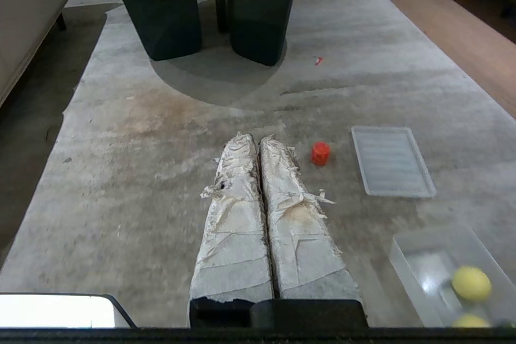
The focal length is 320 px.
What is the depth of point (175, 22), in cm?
127.2
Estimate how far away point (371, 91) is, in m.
1.165
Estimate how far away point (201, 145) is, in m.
1.028
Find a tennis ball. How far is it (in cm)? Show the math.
Location: (470, 282)
Endpoints: (467, 299), (477, 268)
Size in the image = sqrt((477 - 467)^2 + (299 - 268)^2) = 33 px
Real size: about 6.8 cm
Depth = focal length * real size / size in the image = 320 * 6.8 / 33 = 65.9 cm
